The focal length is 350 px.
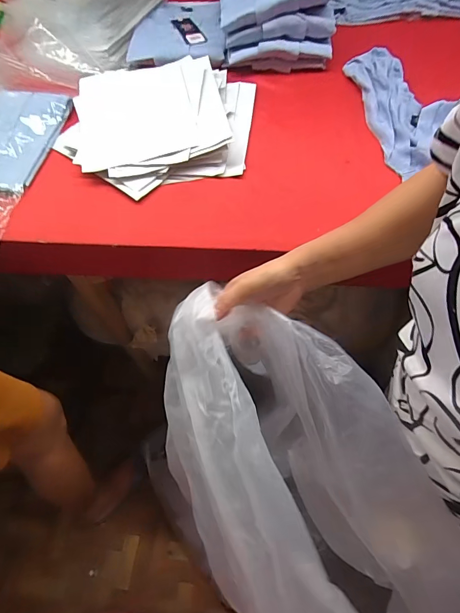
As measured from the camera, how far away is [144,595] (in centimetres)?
99.6

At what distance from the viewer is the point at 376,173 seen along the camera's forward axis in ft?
1.92

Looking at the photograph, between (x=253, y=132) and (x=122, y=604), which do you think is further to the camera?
(x=122, y=604)

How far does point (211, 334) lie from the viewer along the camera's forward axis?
1.251 ft

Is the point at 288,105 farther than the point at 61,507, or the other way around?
the point at 61,507

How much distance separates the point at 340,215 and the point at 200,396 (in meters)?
0.36

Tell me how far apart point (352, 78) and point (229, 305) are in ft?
1.95

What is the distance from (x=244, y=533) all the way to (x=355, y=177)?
0.54m

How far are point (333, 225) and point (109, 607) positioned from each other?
3.924ft

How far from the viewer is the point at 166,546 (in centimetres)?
104.9

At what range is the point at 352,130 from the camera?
64.4 cm

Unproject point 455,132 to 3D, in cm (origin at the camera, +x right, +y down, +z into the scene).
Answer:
(19.3, -14.8, 30.2)

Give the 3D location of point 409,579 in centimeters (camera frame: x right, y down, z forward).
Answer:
(20.6, 31.4, 39.8)

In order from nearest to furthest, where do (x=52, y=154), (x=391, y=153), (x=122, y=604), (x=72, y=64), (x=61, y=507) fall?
(x=391, y=153) < (x=52, y=154) < (x=72, y=64) < (x=122, y=604) < (x=61, y=507)

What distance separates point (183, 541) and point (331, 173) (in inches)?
42.50

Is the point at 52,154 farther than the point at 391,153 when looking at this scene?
Yes

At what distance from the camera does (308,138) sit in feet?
2.11

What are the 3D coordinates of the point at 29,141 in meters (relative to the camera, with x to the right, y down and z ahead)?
(-0.380, -0.311, 0.674)

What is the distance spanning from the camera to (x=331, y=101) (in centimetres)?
68.5

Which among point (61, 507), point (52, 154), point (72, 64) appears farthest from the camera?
point (61, 507)

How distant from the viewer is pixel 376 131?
629 millimetres

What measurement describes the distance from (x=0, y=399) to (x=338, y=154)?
2.386 ft

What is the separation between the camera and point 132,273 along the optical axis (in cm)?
62.6
